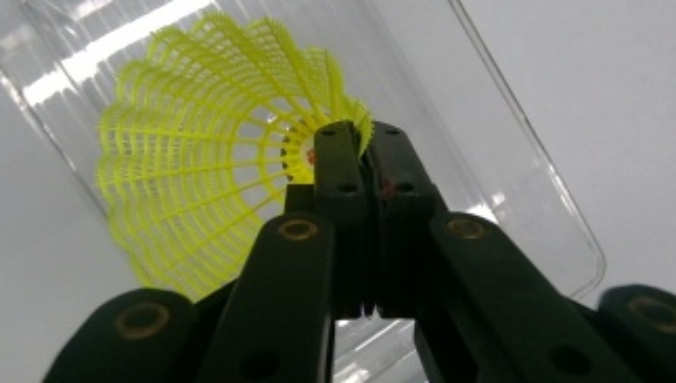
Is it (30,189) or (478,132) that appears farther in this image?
(478,132)

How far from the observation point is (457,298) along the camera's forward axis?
6.9 cm

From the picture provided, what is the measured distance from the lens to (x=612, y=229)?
0.897 feet

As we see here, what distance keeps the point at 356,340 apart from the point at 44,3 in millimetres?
235

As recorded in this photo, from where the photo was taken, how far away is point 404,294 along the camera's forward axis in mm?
90

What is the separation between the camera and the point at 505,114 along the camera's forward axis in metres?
0.259

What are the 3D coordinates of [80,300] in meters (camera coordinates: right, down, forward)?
(-0.130, 0.055, 0.227)

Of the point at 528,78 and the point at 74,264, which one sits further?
the point at 528,78

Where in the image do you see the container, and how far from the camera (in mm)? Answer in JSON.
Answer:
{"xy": [505, 197], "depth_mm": 261}

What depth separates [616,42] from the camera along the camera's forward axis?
268 millimetres

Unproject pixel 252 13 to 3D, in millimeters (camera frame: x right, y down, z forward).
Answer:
(-45, -92, 234)

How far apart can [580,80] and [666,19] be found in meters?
0.068

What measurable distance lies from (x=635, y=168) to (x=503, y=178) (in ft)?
0.282

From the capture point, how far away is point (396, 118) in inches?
9.78

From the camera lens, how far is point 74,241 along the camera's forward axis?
225 millimetres

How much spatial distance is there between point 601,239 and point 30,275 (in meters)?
0.315

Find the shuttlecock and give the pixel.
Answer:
(204, 166)

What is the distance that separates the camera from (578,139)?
0.875 ft

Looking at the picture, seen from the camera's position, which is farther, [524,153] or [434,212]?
[524,153]
